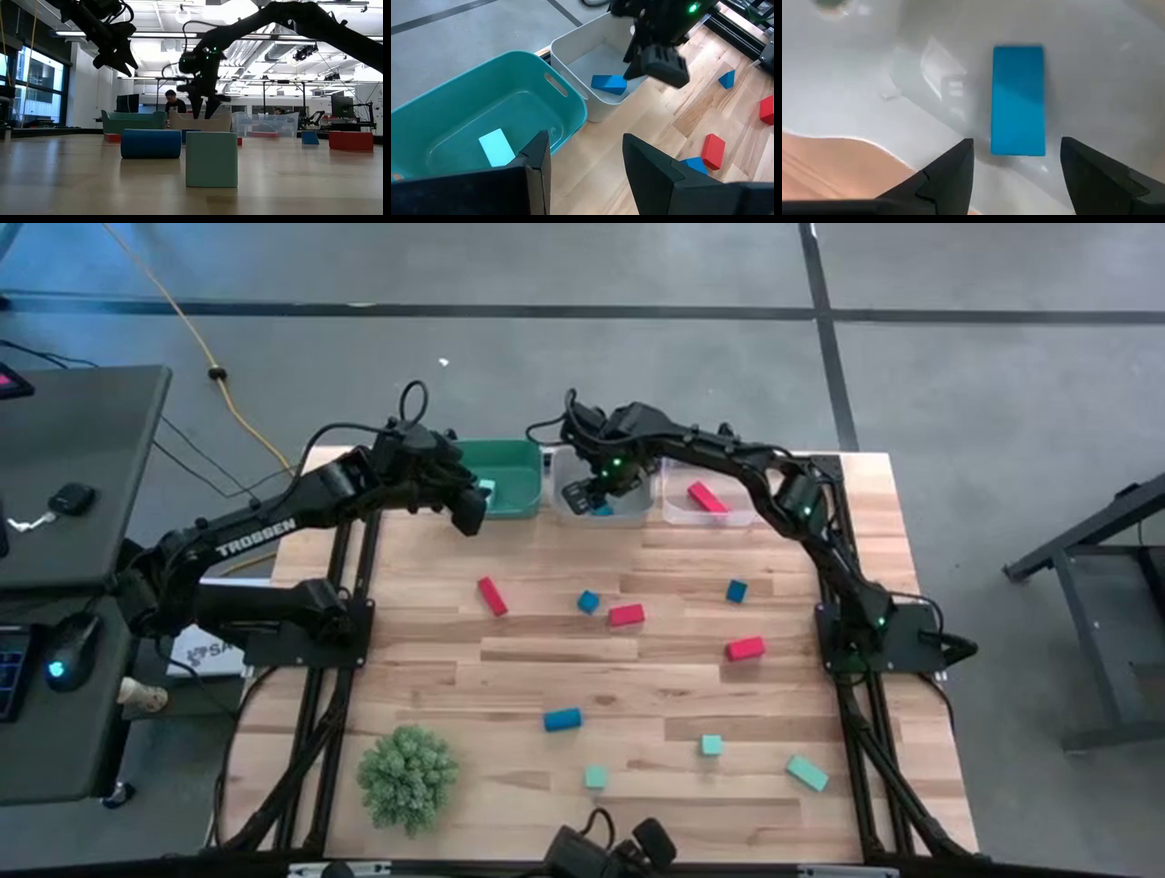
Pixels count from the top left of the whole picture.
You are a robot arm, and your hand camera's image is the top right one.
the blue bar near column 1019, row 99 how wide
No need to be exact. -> About 1 inch across.
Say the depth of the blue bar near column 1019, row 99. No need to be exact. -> It's about 5 inches away.
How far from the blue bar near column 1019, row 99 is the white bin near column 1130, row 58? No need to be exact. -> ~3 inches
